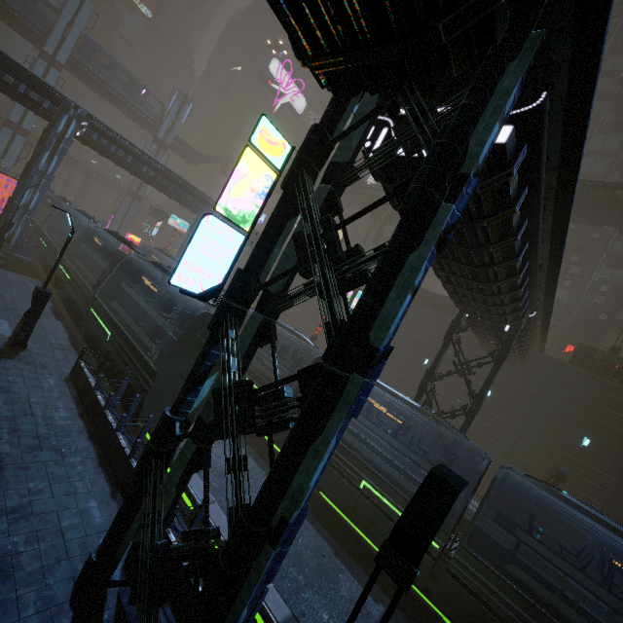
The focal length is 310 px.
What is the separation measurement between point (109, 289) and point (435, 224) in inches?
654

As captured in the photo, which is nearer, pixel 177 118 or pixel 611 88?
pixel 611 88

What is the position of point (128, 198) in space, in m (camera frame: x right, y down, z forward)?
(-28.04, -17.33, 47.59)

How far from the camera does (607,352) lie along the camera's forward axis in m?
23.5

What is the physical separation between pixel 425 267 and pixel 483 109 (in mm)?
2245

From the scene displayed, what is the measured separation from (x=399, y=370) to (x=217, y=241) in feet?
93.1

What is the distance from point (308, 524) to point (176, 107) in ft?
187

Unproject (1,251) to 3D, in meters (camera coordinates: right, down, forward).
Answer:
(-22.60, -4.36, 22.70)

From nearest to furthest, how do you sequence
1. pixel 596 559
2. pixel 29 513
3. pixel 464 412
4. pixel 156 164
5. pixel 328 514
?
pixel 29 513 < pixel 328 514 < pixel 464 412 < pixel 596 559 < pixel 156 164

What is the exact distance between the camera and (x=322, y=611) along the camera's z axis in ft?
30.0

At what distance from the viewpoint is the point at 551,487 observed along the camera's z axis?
33.7ft

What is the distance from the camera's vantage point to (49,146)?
22.9 meters

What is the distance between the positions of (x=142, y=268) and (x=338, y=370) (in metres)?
16.1

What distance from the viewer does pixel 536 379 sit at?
24.6 metres

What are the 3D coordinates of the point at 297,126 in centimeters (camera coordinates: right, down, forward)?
(-350, -4595, 7719)

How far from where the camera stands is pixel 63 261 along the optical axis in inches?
810

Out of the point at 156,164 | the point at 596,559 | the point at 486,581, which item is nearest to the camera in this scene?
the point at 486,581

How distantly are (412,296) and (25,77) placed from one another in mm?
30150

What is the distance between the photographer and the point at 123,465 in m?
8.51

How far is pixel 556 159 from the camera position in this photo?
6906mm

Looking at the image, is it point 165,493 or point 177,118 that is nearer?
point 165,493

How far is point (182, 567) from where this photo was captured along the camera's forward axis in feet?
21.1

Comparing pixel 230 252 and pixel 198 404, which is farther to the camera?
pixel 198 404
